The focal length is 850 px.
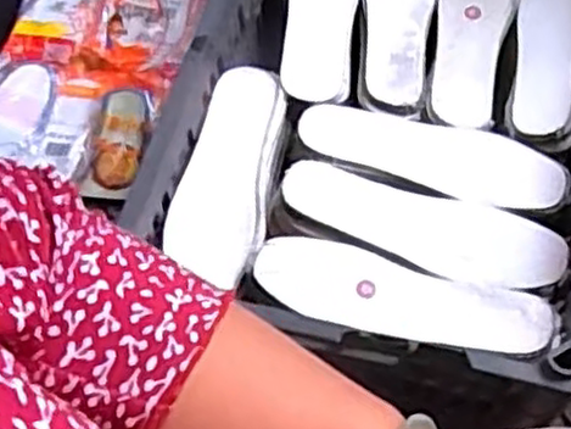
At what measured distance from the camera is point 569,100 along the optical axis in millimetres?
724

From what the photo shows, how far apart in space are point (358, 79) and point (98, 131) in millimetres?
303

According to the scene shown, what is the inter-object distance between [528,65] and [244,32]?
10.56 inches

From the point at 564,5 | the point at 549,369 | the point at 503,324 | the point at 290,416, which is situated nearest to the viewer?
the point at 290,416

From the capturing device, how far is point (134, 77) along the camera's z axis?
95.1 cm

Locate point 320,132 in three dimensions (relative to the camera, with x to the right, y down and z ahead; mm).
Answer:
(30, -70, 722)

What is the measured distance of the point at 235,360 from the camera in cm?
32.1

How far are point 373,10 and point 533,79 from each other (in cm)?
16.2

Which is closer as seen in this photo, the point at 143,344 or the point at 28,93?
the point at 143,344

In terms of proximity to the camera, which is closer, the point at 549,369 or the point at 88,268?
the point at 88,268

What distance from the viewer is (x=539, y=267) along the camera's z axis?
0.646m

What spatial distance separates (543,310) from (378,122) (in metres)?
0.217

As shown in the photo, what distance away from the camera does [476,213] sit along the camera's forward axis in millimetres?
674

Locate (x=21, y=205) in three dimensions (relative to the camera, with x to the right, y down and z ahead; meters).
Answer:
(-0.095, -0.003, 0.318)

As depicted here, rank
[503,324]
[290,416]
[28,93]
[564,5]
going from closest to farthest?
[290,416] → [503,324] → [564,5] → [28,93]

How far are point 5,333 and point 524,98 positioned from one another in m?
0.557

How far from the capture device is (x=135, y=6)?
1.010 metres

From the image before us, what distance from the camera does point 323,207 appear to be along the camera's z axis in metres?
0.681

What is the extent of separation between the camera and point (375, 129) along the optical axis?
0.723 meters

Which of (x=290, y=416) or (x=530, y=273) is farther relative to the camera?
(x=530, y=273)

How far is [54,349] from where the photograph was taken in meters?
0.312

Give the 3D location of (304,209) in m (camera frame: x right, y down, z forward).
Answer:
(0.016, -0.004, 0.679)

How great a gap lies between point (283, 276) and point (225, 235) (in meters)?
0.066
